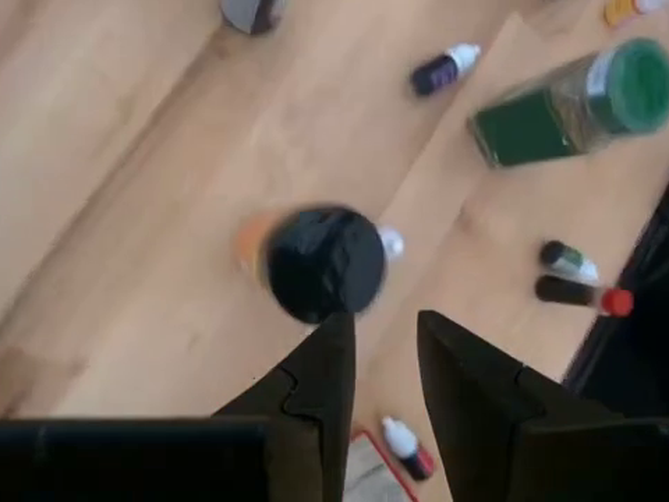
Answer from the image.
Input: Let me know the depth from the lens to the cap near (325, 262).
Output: 16.4 cm.
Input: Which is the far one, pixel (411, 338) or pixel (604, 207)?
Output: Pixel (604, 207).
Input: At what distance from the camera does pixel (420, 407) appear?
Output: 31.1 cm.
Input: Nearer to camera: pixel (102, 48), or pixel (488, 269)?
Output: Pixel (102, 48).
